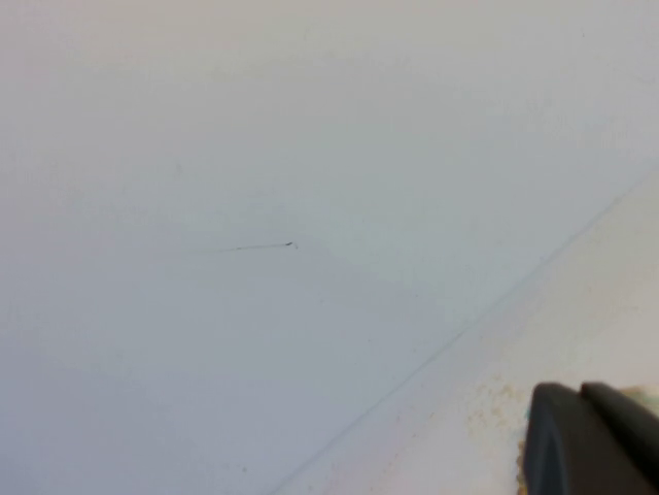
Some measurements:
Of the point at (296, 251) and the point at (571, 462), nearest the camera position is the point at (571, 462).
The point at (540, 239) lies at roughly fifty-six centimetres from the camera.
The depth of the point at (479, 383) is fifty-three centimetres.
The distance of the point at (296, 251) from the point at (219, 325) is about eleven centimetres.
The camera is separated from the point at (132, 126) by fifty-three centimetres.
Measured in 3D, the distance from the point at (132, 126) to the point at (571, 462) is fifty-one centimetres.
